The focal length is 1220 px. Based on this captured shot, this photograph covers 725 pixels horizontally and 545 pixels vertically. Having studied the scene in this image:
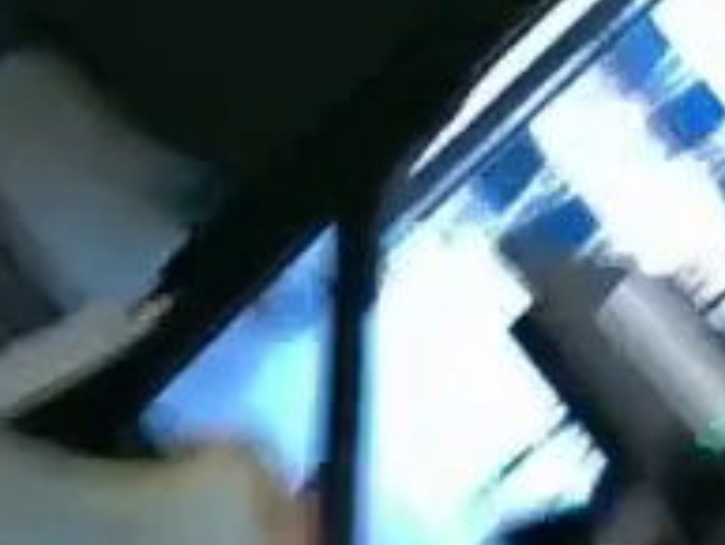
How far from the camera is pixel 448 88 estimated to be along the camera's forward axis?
1.980 feet

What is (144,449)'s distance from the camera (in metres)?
0.704

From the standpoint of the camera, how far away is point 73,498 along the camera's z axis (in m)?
0.636

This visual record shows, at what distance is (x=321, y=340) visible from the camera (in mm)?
638

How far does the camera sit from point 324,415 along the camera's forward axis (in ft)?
2.083

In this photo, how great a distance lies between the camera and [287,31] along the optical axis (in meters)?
0.673

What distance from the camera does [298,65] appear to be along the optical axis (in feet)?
2.185
